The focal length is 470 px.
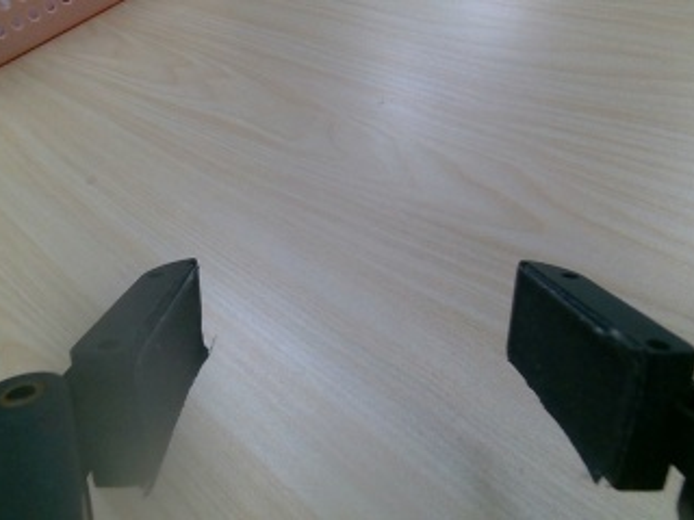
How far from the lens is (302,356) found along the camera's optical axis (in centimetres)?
16.5

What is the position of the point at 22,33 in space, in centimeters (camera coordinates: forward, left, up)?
(35.9, 26.1, 18.3)

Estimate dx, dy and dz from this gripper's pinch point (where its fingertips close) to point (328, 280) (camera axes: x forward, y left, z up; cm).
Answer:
(7.2, 0.8, -0.2)

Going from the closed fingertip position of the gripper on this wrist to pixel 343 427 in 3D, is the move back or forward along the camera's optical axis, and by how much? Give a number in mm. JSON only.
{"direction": "forward", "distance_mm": 35}

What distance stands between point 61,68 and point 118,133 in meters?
0.126

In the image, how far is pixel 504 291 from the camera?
0.172 meters

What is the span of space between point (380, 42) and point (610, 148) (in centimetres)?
15.4

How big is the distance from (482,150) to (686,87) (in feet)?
0.334

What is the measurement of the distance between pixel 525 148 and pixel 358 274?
10.0cm

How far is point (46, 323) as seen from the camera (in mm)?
187

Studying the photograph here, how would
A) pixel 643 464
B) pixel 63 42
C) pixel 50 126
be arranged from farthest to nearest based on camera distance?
pixel 63 42 > pixel 50 126 > pixel 643 464

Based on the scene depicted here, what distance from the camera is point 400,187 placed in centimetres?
21.2

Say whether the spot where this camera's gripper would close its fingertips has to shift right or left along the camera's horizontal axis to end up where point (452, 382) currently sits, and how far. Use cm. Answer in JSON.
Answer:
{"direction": "right", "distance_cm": 3.3}

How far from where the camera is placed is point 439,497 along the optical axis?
0.434 ft

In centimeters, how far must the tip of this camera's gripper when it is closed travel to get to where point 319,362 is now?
5.9

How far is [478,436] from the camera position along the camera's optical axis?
5.58 inches

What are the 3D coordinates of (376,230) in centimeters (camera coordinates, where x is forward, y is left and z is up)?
(19.8, -1.2, 1.2)

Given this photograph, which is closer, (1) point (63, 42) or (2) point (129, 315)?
(2) point (129, 315)

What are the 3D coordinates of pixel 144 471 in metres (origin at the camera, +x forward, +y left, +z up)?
(0.070, 0.031, -0.033)

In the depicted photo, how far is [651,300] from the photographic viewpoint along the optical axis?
16.3 cm

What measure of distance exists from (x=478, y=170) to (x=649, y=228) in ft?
0.225

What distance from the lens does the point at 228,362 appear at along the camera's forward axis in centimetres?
16.6

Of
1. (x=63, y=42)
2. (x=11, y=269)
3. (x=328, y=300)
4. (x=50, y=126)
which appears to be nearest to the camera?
(x=328, y=300)

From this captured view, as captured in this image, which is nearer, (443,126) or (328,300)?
(328,300)

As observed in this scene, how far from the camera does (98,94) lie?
30.5 centimetres

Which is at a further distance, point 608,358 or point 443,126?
point 443,126
